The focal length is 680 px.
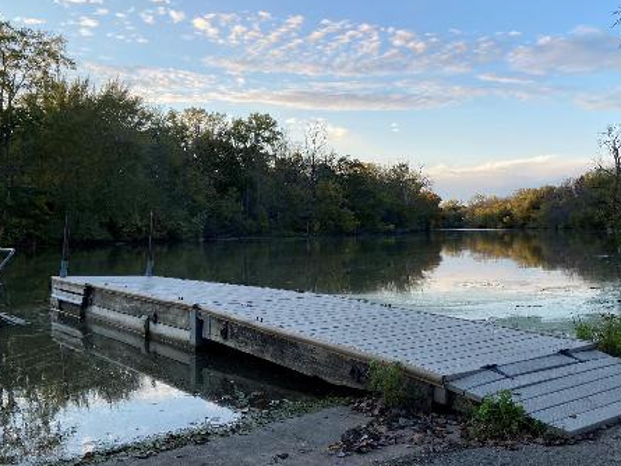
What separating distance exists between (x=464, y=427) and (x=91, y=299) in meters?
10.7

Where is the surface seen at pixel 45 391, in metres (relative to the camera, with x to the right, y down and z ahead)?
(-3.22, 1.92, 8.45)

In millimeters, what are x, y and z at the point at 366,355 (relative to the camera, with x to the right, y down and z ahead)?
(578, 1260, 7065)

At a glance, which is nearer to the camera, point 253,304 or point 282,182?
point 253,304

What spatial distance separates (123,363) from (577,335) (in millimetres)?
6412

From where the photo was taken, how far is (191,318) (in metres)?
10.7

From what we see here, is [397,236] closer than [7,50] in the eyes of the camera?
No

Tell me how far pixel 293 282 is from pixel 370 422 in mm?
14996

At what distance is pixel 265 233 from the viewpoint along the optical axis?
6202cm

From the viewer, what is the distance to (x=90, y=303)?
1442cm

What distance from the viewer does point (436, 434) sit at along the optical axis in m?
5.32

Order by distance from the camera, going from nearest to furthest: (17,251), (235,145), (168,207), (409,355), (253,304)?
(409,355) → (253,304) → (17,251) → (168,207) → (235,145)

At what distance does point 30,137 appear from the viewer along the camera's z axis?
39.8 m

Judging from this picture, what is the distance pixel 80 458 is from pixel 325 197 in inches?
2566

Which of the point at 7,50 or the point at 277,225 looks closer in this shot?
the point at 7,50

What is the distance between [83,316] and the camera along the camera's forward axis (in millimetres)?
14393

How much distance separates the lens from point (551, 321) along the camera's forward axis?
39.8 feet

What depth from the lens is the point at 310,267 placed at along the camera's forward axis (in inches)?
1062

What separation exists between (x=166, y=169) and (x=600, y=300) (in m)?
40.4

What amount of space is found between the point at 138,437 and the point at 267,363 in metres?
3.39

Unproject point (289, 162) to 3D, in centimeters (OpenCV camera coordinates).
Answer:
(-213, -721, 6988)

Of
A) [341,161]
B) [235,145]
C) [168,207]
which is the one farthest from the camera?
[341,161]

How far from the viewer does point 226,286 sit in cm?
1391
